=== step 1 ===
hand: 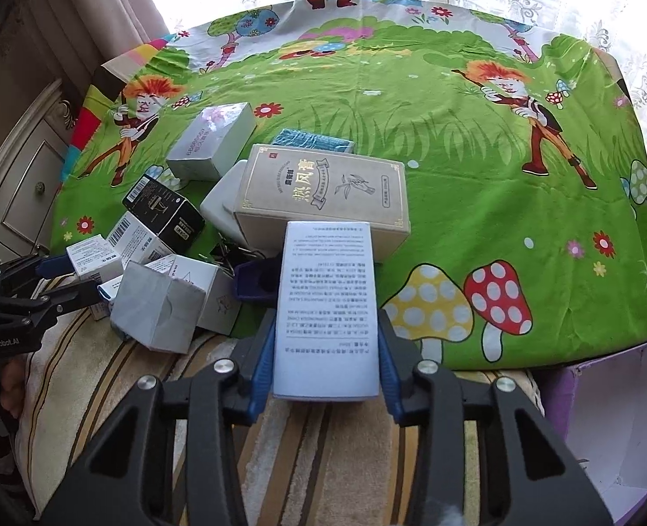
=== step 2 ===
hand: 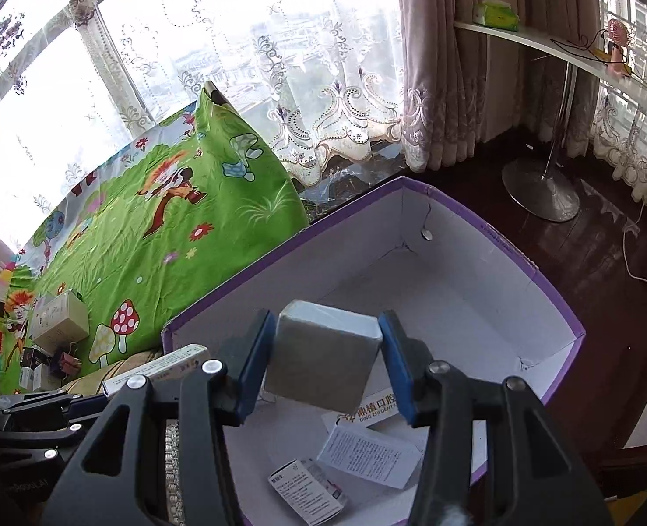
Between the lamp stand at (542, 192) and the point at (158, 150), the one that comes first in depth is the point at (158, 150).
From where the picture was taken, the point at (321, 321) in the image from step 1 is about 10.7 centimetres away.
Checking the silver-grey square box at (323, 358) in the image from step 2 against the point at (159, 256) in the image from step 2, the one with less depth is the silver-grey square box at (323, 358) in the image from step 2.
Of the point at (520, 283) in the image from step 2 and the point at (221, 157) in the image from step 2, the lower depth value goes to the point at (520, 283) in the image from step 2.
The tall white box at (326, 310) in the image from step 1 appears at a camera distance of 10.9 centimetres.
